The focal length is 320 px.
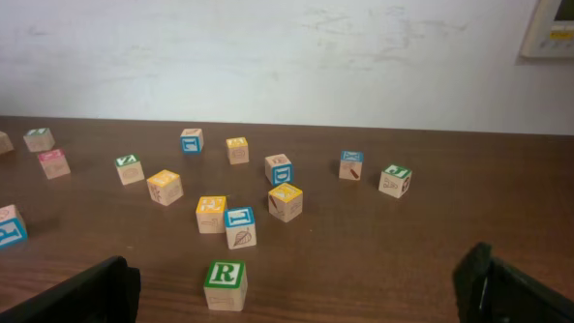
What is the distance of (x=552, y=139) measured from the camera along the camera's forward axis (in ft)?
1.88

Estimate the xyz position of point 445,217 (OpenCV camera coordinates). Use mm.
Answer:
(194, 68, 384)

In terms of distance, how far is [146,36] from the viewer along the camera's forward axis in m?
0.57

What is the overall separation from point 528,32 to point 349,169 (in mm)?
373

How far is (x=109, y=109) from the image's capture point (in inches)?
25.71

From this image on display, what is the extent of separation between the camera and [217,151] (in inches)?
21.06

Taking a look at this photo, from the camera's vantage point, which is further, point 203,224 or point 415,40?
point 415,40

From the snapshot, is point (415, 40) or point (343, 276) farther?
point (415, 40)

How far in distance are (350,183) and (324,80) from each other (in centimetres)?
22.6

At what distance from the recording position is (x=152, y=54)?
0.59 meters

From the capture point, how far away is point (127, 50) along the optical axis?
587mm

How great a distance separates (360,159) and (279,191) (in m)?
0.14

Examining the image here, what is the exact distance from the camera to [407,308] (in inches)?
10.81

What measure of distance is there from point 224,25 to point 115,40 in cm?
21.1

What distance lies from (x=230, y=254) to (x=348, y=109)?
384mm

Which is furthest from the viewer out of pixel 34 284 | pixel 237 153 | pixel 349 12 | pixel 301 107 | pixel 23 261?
pixel 301 107

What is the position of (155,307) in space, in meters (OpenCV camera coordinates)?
(-0.117, 0.129, 0.275)

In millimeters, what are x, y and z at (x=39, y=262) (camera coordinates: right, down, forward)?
(-257, 105, 320)

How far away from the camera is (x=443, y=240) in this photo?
34.9 cm

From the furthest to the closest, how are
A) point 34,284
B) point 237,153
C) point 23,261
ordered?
point 237,153
point 23,261
point 34,284

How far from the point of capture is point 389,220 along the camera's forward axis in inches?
14.93

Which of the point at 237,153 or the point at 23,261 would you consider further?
the point at 237,153

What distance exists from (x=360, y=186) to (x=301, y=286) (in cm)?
19.2
